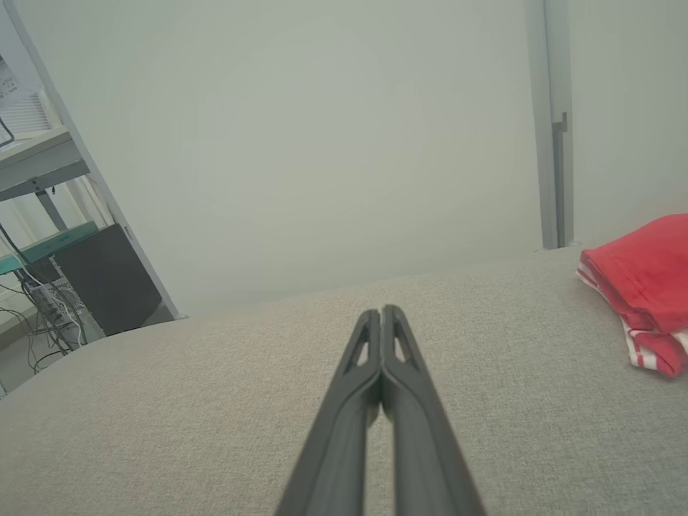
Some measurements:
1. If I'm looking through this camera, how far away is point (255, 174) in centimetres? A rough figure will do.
~82 cm.
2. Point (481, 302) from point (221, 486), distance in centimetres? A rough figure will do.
~29 cm.
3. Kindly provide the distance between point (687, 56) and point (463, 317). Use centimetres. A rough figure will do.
~63 cm.
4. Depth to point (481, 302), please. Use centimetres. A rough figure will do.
~36 cm.
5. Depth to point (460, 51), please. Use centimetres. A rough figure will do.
~64 cm.
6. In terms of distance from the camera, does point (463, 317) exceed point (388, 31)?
No.
